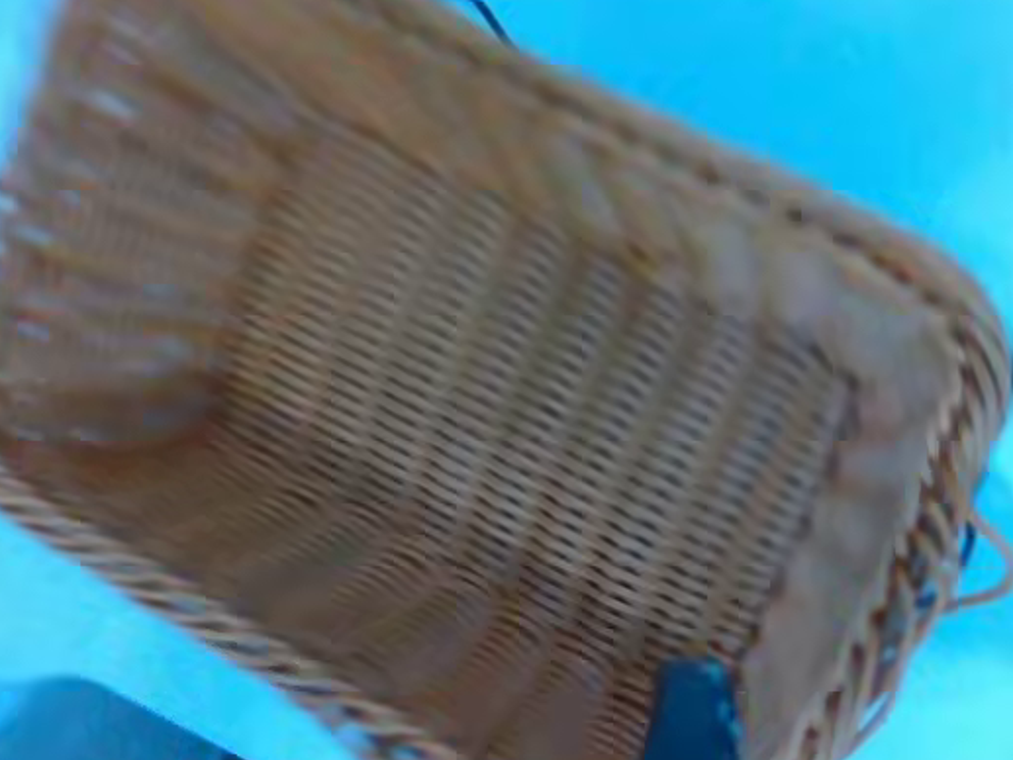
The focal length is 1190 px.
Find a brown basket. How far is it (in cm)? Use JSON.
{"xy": [484, 429], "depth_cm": 44.3}
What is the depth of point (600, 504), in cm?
43.0
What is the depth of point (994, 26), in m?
0.405
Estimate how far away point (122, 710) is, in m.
0.547
